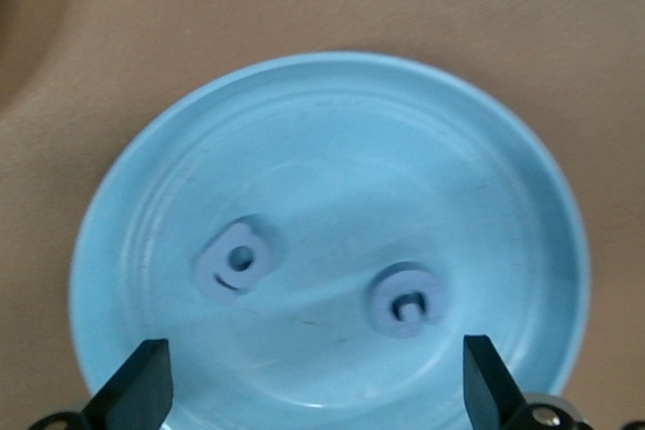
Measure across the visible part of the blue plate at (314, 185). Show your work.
True span: about 19.3 cm
Edge pixels: (75, 261), (587, 261)
Apparent span = 587 - 75 = 512 px
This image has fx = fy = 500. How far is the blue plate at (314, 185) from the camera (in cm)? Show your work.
Distance = focal length * true span / apparent span = 500 * 19.3 / 512 = 18.8 cm
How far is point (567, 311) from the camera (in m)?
0.20
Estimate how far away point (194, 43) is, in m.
0.19
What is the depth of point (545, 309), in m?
0.21
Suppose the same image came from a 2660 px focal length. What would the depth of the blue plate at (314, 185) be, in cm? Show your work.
Distance = focal length * true span / apparent span = 2660 * 19.3 / 512 = 100.3 cm
